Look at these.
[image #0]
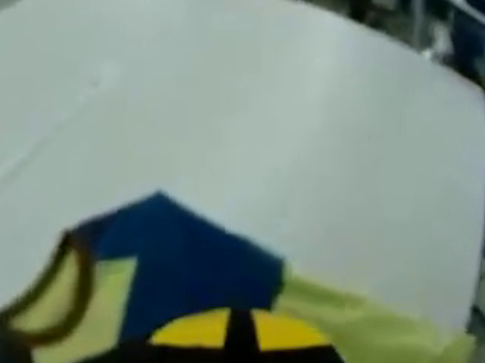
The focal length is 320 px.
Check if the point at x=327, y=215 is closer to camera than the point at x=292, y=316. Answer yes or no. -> no
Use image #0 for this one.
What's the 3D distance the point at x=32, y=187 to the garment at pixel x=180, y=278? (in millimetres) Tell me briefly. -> Straight line: 217 millimeters.
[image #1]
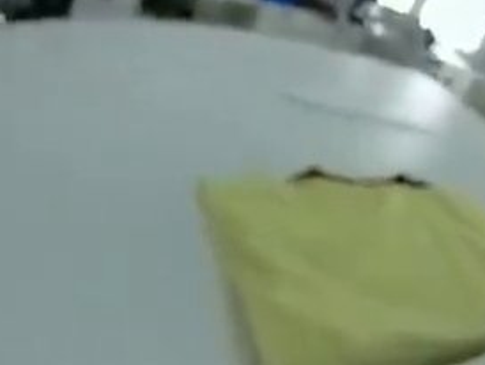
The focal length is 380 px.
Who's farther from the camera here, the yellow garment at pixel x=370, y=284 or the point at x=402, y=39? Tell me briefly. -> Looks like the point at x=402, y=39.
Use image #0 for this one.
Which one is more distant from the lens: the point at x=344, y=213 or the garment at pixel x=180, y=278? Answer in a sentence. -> It would be the point at x=344, y=213.
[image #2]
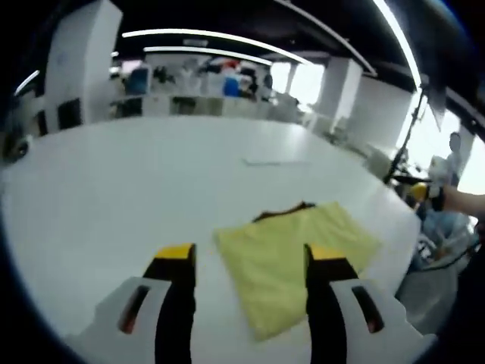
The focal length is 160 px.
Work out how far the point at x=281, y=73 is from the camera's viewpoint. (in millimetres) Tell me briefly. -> Close to 5178 millimeters.
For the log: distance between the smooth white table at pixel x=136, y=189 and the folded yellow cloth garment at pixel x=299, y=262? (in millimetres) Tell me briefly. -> Around 383 millimeters, point to point.
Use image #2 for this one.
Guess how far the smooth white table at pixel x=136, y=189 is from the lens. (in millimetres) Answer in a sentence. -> That's 317 millimeters.
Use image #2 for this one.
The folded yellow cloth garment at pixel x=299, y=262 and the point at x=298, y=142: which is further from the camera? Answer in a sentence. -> The point at x=298, y=142 is further away.
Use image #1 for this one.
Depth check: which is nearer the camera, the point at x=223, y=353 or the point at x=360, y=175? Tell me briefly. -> The point at x=223, y=353, by the look of it.
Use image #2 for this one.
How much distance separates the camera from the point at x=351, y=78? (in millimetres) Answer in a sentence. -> The point at x=351, y=78 sits about 3143 millimeters away.
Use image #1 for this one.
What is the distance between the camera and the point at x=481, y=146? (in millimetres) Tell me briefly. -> Around 695 millimeters.
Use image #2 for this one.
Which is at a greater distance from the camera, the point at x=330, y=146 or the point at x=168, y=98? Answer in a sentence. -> That's the point at x=168, y=98.
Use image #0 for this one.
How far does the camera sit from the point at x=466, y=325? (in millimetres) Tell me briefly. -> 276 millimeters, roughly.
